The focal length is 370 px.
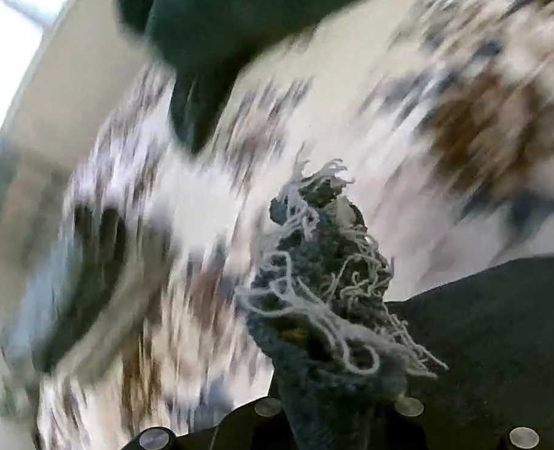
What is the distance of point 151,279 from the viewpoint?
0.69m

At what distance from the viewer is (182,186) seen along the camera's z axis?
2.711ft

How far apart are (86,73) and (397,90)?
1.96 meters

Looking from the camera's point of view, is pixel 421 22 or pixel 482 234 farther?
pixel 421 22

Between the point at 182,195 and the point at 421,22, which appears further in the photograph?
the point at 182,195

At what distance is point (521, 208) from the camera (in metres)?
0.30

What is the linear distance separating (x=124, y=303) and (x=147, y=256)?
4.07 inches

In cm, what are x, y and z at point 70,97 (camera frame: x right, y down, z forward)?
(-125.4, -74.0, 184.9)

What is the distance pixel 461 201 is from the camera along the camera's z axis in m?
0.35

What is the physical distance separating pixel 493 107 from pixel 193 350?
1.858 feet

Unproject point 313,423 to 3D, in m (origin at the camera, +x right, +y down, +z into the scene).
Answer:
(0.006, 0.042, 0.070)

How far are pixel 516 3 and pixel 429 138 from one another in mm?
264

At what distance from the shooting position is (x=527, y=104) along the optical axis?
1.057ft

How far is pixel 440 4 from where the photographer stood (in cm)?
47.0

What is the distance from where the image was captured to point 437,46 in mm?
446

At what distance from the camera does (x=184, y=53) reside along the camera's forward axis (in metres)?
0.79

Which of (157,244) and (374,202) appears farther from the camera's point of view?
(157,244)

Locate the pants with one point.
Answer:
(521, 347)

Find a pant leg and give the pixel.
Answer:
[328,287]
